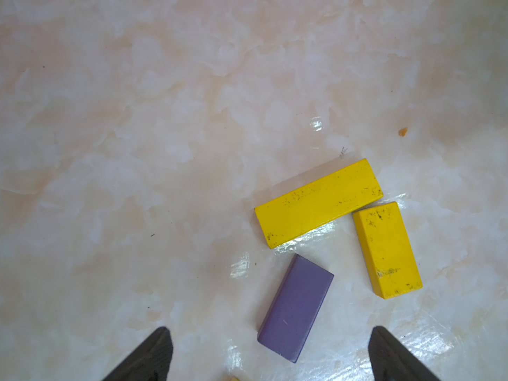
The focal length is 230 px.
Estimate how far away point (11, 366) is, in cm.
15.9
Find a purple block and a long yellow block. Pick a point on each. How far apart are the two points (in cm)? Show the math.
Purple block: pixel (294, 307), depth ~ 15.7 cm
Long yellow block: pixel (318, 202), depth ~ 16.6 cm
Gap in the image plane ~ 6.8 cm
Depth gap = 16.6 - 15.7 = 0.9 cm
Distance = sqrt(gap in the image plane**2 + depth gap**2) = sqrt(6.8**2 + 0.9**2) = 6.9 cm
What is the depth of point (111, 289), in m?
0.167
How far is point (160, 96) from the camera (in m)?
0.187
